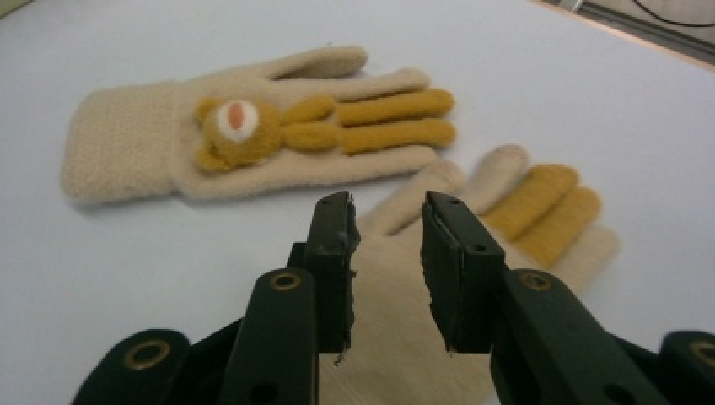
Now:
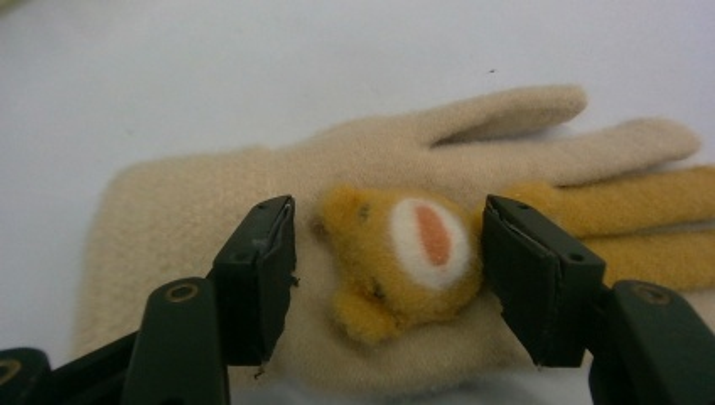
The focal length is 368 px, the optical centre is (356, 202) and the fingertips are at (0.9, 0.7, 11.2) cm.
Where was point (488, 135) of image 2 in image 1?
[309, 75]
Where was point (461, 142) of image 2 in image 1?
[291, 78]
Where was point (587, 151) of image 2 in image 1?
[362, 83]
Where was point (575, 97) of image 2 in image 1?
[356, 52]
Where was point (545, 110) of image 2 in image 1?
[339, 60]
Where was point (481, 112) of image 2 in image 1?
[300, 61]
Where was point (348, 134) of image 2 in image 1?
[224, 73]
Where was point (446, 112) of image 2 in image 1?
[280, 61]
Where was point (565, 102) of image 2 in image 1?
[349, 55]
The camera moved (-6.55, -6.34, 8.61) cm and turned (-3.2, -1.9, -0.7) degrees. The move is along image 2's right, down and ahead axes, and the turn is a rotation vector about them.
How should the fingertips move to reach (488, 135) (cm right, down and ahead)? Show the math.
Same point in image 1: (309, 75)
Lens distortion: small
With the camera's turn undone = (309, 75) rotated by (3.2, 1.9, 0.7) degrees = (322, 52)
Parallax in x = 322 - 488 = -166 px
Pixels from centre = 322 - 356 = -34 px
Depth = (focal length * move right - pixels from centre * move ahead) / parallax = (368 * (-6.55) - (-34) * 8.61) / (-166) = (-2410.4 - (-292.74)) / (-166) = -2117.66 / (-166) = 12.8 cm
Right of the camera = (x - centre x) * depth / focal length = (488 - 356) * 12.8 / 368 = 4.6 cm
Down from the camera = (y - centre y) * depth / focal length = (135 - 202) * 12.8 / 368 = -2.3 cm
Offset = (right, down, depth) - fingertips = (4.6, -2.3, 12.8) - (0.9, 0.7, 11.2) = (3.7, -3.0, 1.6) cm
Between the fingers? no
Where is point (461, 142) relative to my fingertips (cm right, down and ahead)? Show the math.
Same point in image 1: (291, 78)
Lens distortion: small
With the camera's turn undone = (291, 78) rotated by (3.2, 1.9, 0.7) degrees = (304, 55)
Parallax in x = 304 - 461 = -157 px
Pixels from centre = 304 - 356 = -52 px
Depth = (focal length * move right - pixels from centre * move ahead) / parallax = (368 * (-6.55) - (-52) * 8.61) / (-157) = (-2410.4 - (-447.72)) / (-157) = -1962.68 / (-157) = 12.5 cm
Right of the camera = (x - centre x) * depth / focal length = (461 - 356) * 12.5 / 368 = 3.6 cm
Down from the camera = (y - centre y) * depth / focal length = (142 - 202) * 12.5 / 368 = -2.0 cm
Offset = (right, down, depth) - fingertips = (3.6, -2.0, 12.5) - (0.9, 0.7, 11.2) = (2.7, -2.7, 1.3) cm
Between the fingers? no
